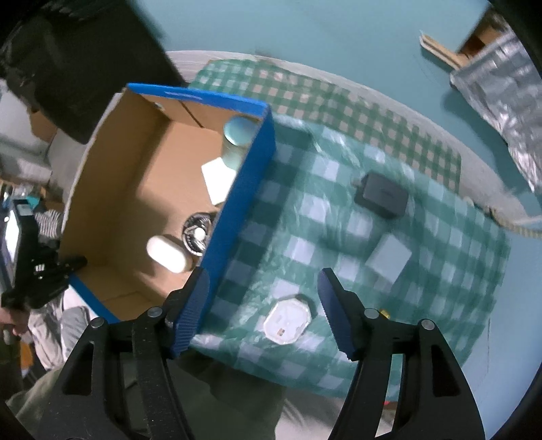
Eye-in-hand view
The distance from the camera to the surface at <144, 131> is twenty-nine centimetres.
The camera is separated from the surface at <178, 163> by thirty centimetres.
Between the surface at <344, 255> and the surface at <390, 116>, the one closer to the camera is the surface at <344, 255>.
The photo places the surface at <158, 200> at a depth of thirty centimetres.
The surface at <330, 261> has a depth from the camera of twenty-six centimetres.
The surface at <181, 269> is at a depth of twenty-six centimetres.
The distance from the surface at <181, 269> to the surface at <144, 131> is twenty-three centimetres.
